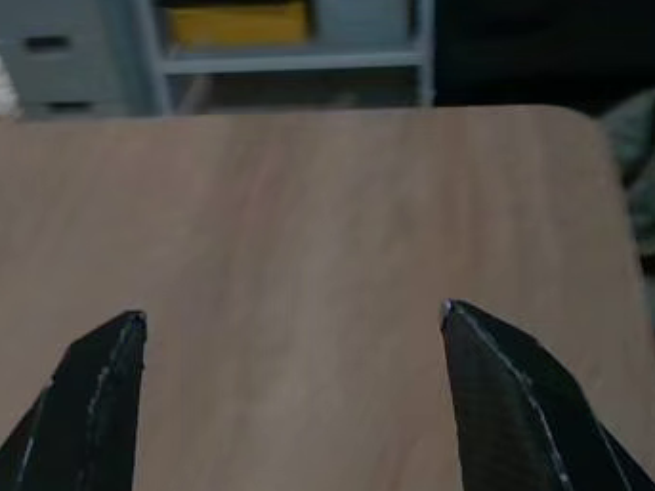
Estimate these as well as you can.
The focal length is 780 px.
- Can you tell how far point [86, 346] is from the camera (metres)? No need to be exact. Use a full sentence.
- Point [86, 346] has a depth from the camera of 0.09 m.
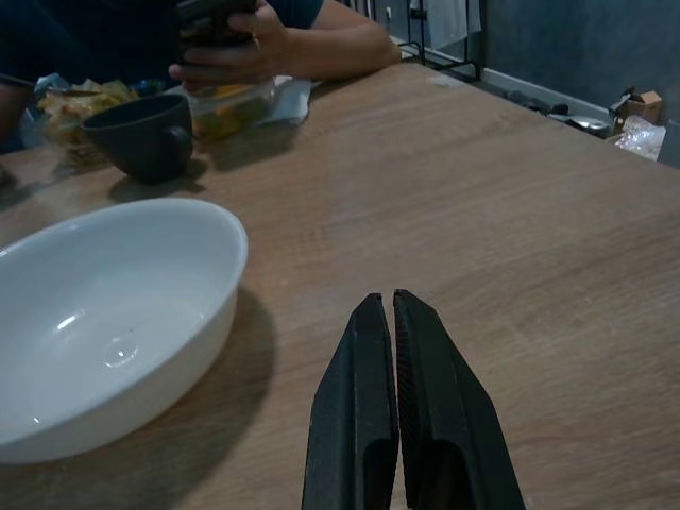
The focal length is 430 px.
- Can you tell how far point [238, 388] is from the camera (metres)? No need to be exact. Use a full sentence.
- Point [238, 388] has a depth from the camera of 0.20 m.
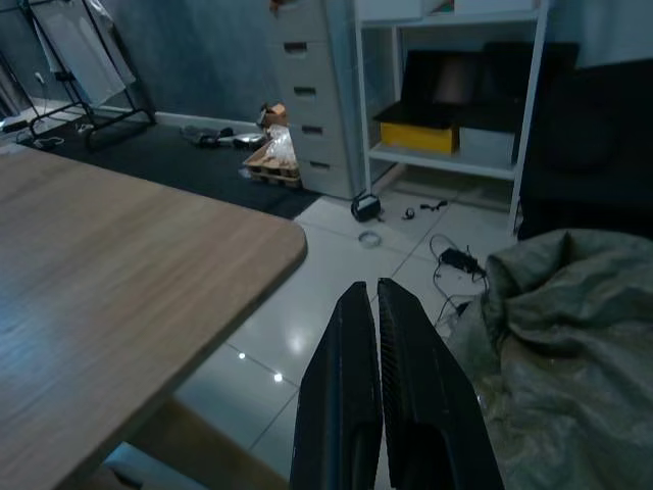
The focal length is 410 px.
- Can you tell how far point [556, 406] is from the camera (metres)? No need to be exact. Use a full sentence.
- Point [556, 406] has a depth from the camera of 0.47 m.
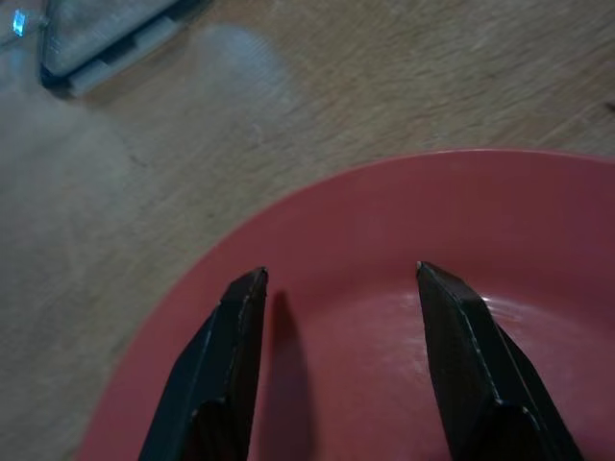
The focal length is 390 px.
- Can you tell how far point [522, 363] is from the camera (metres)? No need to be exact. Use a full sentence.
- Point [522, 363] has a depth from the camera of 0.07 m.
